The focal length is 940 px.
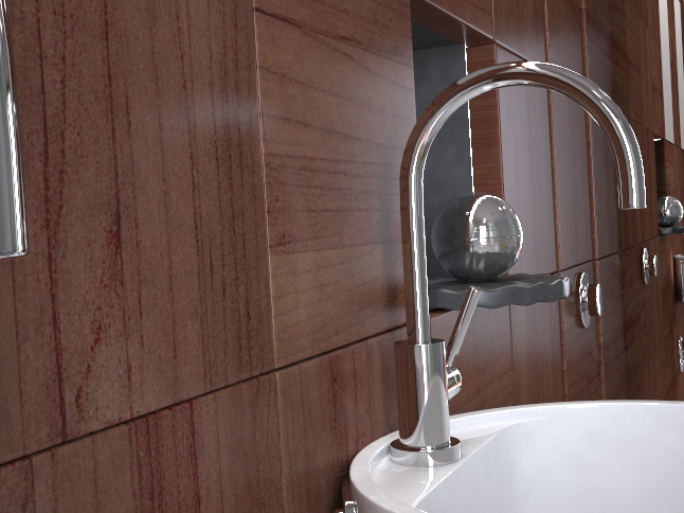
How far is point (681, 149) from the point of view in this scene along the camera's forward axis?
6.53 ft

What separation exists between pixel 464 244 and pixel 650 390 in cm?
120

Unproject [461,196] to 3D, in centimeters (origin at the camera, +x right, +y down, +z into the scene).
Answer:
(13, -7, 104)

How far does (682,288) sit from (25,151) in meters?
1.80

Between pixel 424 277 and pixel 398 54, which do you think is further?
pixel 398 54

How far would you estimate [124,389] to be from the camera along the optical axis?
49cm

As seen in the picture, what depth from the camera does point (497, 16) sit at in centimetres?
122

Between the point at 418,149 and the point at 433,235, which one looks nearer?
the point at 418,149

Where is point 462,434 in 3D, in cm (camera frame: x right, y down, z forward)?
(11, 16, 84)

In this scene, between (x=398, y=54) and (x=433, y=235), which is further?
(x=433, y=235)

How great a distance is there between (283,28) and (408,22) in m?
0.27

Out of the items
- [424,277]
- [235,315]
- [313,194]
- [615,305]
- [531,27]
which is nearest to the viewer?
[235,315]

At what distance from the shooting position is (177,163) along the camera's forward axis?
1.78 feet

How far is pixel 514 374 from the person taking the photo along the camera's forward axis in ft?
4.01

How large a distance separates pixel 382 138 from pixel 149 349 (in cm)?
39

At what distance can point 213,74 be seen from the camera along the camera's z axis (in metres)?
0.58

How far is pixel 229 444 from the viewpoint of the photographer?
0.58 meters

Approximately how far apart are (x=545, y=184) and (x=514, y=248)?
0.45 metres

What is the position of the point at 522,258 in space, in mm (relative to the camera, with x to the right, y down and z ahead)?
(248, 2, 1288)

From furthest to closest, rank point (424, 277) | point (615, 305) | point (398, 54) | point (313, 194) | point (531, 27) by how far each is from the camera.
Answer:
point (615, 305), point (531, 27), point (398, 54), point (424, 277), point (313, 194)

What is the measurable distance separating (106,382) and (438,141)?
84cm

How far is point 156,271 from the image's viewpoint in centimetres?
52

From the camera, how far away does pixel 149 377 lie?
0.51 meters
